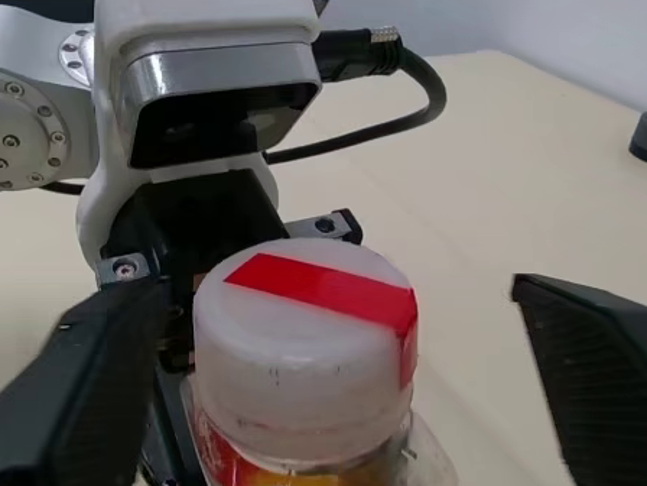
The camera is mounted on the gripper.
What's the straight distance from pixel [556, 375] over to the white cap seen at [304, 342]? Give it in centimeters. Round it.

Between pixel [556, 375] and the white cap seen at [304, 342], the distance is 4 cm.

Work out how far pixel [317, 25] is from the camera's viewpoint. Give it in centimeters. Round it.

The estimated depth of pixel [317, 25] from the camera is 13 cm.

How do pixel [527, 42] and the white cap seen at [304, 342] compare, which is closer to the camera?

Of pixel [527, 42] and the white cap seen at [304, 342], the shallower in depth is the white cap seen at [304, 342].

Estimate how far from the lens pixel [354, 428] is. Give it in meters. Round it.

From the viewpoint of this photo, pixel [354, 428] is 0.09 m away.

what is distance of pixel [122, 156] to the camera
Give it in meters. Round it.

Pixel [122, 156] appears at a camera distance of 0.15 m.

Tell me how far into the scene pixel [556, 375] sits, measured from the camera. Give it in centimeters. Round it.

Measured from the camera, pixel [556, 375] is 9 cm away.

